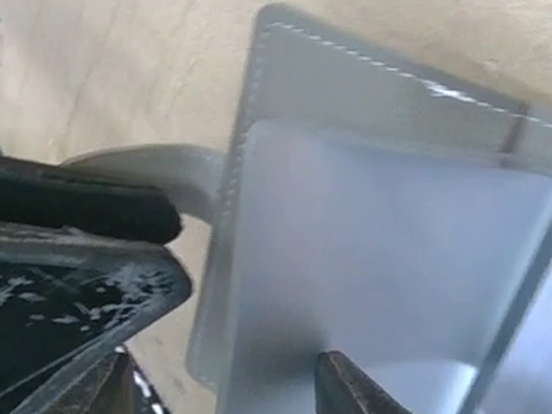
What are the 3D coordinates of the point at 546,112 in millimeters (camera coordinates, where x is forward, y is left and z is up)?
(143, -49, 17)

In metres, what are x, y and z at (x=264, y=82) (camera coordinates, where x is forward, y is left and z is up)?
(0.201, 0.004, 0.032)

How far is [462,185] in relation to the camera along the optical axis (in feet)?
0.437

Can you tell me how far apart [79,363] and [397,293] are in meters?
0.068

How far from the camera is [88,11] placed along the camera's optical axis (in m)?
0.275

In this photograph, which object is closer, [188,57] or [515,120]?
[515,120]

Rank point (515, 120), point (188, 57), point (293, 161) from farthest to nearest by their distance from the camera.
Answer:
point (188, 57) > point (515, 120) > point (293, 161)

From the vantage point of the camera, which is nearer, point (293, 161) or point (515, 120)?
point (293, 161)

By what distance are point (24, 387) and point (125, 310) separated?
0.028 m

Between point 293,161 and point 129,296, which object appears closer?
point 293,161

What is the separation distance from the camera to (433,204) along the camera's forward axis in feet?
0.437

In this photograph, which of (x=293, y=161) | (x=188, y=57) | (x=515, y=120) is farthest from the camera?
(x=188, y=57)

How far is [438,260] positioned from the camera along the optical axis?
138mm

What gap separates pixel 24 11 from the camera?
0.320m

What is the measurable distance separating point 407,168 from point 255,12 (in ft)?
0.295

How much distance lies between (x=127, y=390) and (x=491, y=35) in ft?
0.314

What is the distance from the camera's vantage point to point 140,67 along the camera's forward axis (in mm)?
254

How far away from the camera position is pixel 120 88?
0.268 m

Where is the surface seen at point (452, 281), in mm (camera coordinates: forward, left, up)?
(141, -33, -14)

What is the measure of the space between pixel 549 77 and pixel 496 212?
0.027 m

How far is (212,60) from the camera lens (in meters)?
0.221

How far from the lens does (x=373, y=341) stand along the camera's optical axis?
141 mm

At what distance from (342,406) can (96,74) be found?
20.3cm
